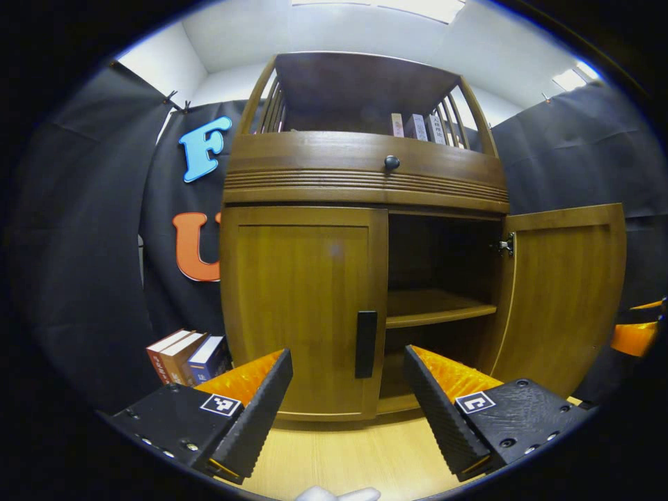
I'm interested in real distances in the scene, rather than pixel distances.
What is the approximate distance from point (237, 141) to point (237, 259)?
9.08 inches

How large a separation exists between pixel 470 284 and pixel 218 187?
907 mm

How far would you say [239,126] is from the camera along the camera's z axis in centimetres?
33.6

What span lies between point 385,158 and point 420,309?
329 mm

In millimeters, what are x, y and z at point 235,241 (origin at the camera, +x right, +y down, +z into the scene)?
(-151, -16, 318)

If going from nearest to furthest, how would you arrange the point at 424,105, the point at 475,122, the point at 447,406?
the point at 447,406, the point at 475,122, the point at 424,105

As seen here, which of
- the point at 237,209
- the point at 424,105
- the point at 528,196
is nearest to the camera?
the point at 237,209

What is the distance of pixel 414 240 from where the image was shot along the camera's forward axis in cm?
67.3

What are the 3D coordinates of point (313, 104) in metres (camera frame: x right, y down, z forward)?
(-0.083, -0.580, 0.623)

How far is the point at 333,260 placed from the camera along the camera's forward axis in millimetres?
333

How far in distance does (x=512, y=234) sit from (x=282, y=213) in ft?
1.356

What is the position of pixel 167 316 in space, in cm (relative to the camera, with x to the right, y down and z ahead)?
(-69.6, 30.1, 69.1)

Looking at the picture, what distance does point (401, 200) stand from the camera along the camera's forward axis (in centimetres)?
33.2

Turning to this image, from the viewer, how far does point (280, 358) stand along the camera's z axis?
12.8 centimetres

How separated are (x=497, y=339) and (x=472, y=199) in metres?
0.337

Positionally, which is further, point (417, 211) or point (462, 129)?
point (462, 129)

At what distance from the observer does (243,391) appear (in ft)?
0.272

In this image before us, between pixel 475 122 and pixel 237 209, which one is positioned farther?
pixel 475 122

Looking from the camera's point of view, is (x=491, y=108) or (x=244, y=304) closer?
(x=244, y=304)

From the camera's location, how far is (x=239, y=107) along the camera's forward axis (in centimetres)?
74.7

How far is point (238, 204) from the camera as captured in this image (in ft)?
1.045

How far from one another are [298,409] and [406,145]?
2.037ft

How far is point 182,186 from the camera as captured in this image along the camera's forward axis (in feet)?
2.336
